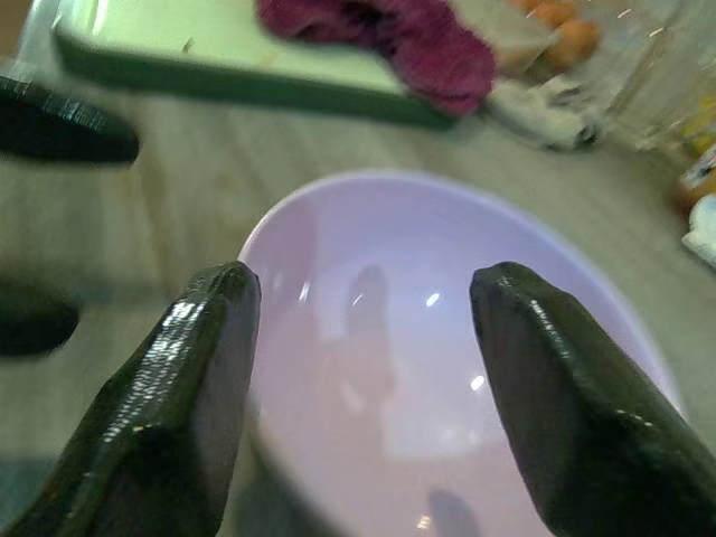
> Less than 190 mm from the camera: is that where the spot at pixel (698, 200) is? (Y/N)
N
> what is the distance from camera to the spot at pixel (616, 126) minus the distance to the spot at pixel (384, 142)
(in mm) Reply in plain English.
The depth offset of the spot at pixel (616, 126) relative to the spot at pixel (384, 142) is 72 mm.
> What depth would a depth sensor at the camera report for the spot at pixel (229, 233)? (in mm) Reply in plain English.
From the lens, the spot at pixel (229, 233) is about 213 mm away.
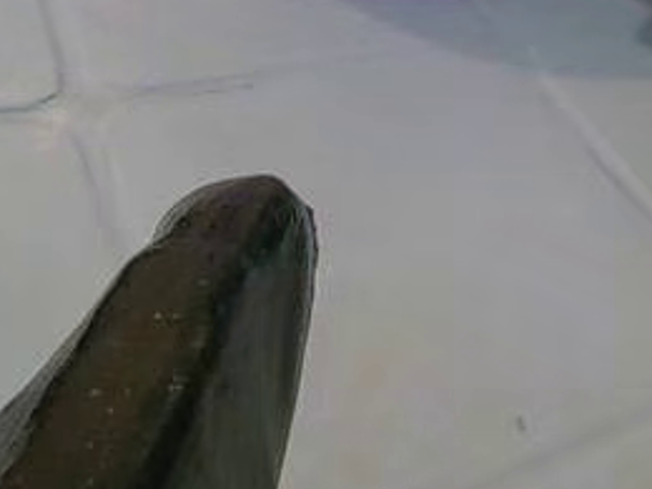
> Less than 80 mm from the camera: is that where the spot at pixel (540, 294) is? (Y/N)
N
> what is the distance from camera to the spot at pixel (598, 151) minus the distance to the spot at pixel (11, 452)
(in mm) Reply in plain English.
The depth offset of the spot at pixel (598, 151) relative to the spot at pixel (11, 452) is 157 mm.
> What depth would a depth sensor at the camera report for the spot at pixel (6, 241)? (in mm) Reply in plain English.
From the lens, the spot at pixel (6, 241) is about 168 mm away.
